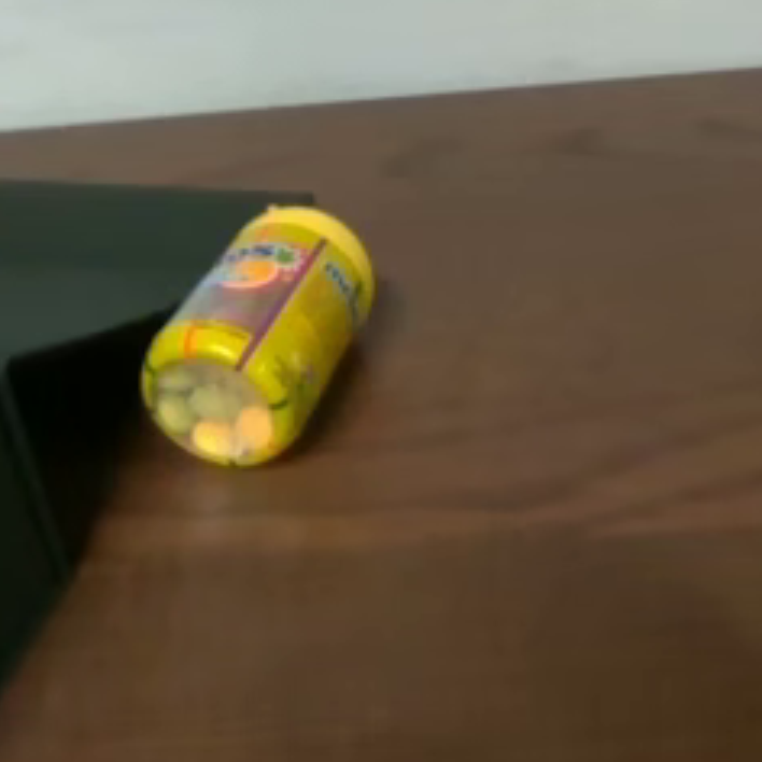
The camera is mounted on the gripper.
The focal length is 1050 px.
Any idea how wide the jar at (259, 334) is?
Around 5.5 cm across.

How much length does the jar at (259, 334) have?
Estimated 9.6 cm.

